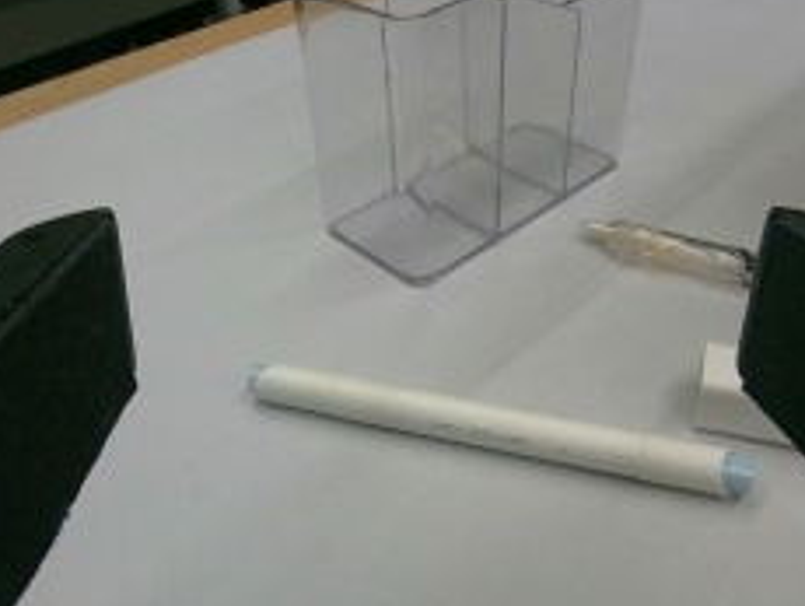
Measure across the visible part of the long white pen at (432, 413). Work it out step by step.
Physical span ≈ 14.5 cm
Endpoints: (254, 378), (751, 478)
Apparent span = √((751 − 254)² + (478 − 378)²) = 507 px
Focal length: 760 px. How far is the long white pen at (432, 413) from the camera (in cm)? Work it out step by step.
Distance from the camera = focal length × physical span / apparent span = 760 × 14.5 / 507 = 21.7 cm
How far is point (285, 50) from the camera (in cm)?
48.1
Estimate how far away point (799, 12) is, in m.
0.466
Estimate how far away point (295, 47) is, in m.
0.486
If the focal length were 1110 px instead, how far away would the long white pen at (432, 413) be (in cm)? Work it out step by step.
Distance from the camera = focal length × physical span / apparent span = 1110 × 14.5 / 507 = 31.7 cm
